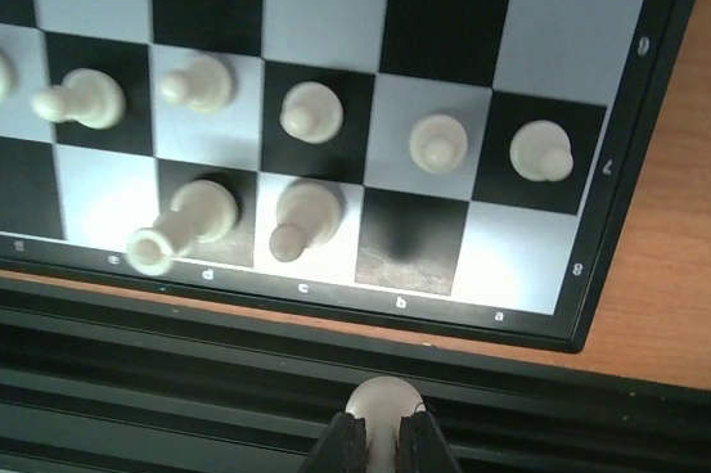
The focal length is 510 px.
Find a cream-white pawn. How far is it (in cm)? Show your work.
Position in the image: (89, 97)
Edges: (41, 91), (125, 104)
Apparent size = sqrt((125 - 41)^2 + (104 - 91)^2) = 85 px
Actual size ≈ 2.2 cm
Depth = focal length * actual size / apparent size = 510 * 2.2 / 85 = 13.2 cm
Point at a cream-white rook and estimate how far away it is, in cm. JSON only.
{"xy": [203, 212], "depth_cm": 14.3}
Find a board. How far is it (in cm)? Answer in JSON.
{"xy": [500, 44], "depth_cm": 13.2}
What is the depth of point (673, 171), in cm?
15.7
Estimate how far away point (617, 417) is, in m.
0.22
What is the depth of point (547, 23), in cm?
12.9
